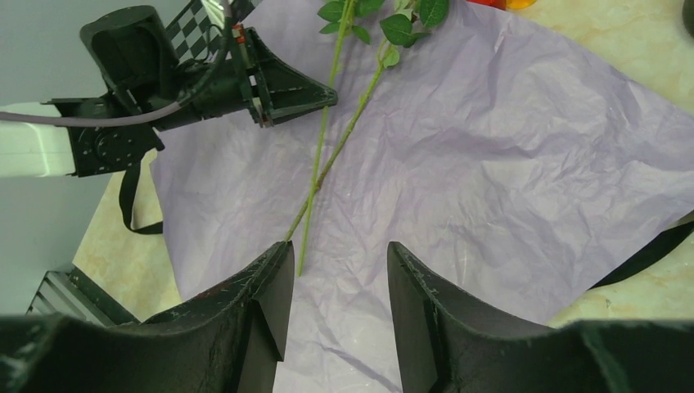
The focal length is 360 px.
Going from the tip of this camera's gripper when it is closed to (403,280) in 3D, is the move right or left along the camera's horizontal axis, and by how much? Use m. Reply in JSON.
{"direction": "right", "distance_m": 0.021}

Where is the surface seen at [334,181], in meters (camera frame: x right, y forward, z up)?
(-0.016, 0.427, 0.021)

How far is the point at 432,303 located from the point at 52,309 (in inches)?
32.04

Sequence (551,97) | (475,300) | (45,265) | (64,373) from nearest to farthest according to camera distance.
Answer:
(64,373), (475,300), (551,97), (45,265)

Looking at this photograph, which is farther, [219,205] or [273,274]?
[219,205]

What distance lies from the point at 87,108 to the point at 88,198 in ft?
1.524

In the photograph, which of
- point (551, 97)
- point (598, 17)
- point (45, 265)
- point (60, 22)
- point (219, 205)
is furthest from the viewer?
point (45, 265)

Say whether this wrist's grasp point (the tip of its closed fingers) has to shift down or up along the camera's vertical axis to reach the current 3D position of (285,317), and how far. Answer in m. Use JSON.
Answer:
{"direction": "down", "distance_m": 0.021}

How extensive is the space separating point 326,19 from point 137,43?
234 millimetres

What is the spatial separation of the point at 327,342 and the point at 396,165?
20.1 cm

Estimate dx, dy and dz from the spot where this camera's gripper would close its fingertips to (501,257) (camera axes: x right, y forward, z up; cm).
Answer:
(13.7, 15.5, -3.0)

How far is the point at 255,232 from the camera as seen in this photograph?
464 mm

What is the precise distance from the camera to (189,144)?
0.546 metres

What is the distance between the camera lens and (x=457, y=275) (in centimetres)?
31.9

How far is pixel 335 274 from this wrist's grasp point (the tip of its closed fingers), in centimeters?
25.0

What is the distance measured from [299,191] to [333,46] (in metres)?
0.208

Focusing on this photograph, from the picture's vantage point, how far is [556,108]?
0.300m

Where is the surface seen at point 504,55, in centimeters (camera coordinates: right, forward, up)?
(15.3, 34.1, 13.9)

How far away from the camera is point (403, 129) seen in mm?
391

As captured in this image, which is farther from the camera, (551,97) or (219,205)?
(219,205)

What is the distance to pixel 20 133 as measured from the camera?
0.991 feet

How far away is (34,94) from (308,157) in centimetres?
53.1

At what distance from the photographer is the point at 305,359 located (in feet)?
1.232

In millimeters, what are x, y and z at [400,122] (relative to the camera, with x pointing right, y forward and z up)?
(60, 397, 86)

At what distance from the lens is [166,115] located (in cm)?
36.6

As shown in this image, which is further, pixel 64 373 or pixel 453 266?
pixel 453 266

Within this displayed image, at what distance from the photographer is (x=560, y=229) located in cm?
28.9
